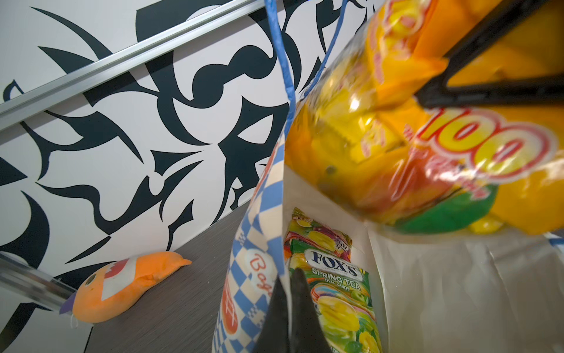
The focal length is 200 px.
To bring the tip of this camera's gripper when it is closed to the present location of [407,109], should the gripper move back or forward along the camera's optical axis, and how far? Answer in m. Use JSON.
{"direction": "forward", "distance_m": 0.019}

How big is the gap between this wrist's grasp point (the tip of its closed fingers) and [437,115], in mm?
112

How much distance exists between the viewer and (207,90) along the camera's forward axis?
18.65 inches

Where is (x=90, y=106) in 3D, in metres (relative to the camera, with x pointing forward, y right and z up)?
(0.387, -0.393, 0.115)

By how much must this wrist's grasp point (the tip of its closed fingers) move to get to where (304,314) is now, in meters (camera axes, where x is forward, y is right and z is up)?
(-0.028, 0.006, 0.005)

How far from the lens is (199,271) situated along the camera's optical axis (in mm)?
460

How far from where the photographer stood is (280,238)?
0.279 ft

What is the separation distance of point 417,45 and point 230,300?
156mm

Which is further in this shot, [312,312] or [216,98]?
[216,98]

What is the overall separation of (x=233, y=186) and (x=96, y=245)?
0.345 metres

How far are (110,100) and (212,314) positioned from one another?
446 millimetres

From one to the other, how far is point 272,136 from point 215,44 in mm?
256

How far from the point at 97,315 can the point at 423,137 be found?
0.606 metres

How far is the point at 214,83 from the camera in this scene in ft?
1.561

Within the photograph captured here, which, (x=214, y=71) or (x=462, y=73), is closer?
(x=462, y=73)

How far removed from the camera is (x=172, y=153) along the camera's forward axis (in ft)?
1.600

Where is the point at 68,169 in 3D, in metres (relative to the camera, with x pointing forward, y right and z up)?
(0.405, -0.457, -0.001)

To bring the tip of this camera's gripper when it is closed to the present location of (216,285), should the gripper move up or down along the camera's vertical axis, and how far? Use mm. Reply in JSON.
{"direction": "down", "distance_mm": 180}

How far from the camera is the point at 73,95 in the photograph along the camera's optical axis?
13.71 inches

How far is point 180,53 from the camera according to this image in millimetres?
423

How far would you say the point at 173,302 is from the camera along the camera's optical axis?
421 mm

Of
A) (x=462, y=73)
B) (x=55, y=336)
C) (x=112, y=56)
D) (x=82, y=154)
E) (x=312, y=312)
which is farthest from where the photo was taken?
(x=55, y=336)

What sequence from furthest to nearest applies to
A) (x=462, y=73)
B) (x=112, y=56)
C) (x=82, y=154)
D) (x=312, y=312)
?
(x=82, y=154)
(x=112, y=56)
(x=462, y=73)
(x=312, y=312)

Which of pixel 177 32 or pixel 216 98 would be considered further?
pixel 216 98

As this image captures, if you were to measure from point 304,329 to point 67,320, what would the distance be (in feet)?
2.404

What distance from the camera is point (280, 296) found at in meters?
0.074

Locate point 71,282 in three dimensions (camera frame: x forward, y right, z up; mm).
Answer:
(481, -533, -259)
